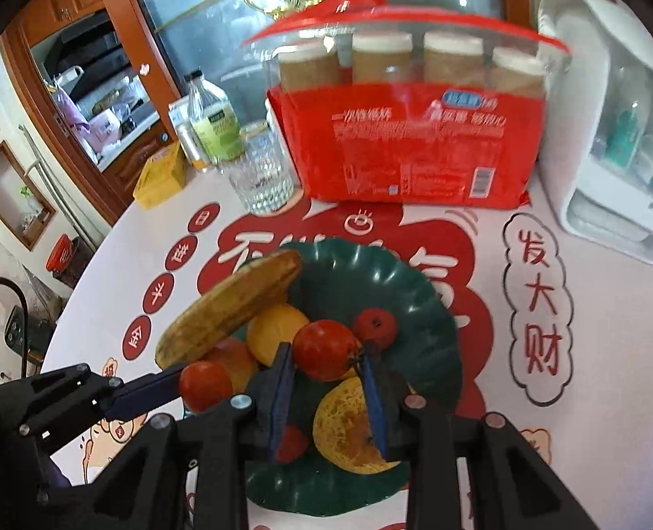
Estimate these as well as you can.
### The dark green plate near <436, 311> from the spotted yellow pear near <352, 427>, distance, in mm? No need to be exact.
115 millimetres

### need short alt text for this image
Robot gripper over a plate of fruit

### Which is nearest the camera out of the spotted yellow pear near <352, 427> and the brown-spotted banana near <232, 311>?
the spotted yellow pear

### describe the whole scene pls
A dark plate of fruit and tomatoes sits on a white table covering printed with red designs and Chinese characters. Black gripper jaws reach in from the bottom of the frame. Behind the plate are a red and clear package, a glass and a bottle, with a wood-framed opening at the upper left.

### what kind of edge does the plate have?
The plate has a wavy, scalloped edge.

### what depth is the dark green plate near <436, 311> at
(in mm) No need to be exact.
203 millimetres

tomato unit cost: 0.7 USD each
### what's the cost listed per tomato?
Each tomato is listed at 0.7 USD.

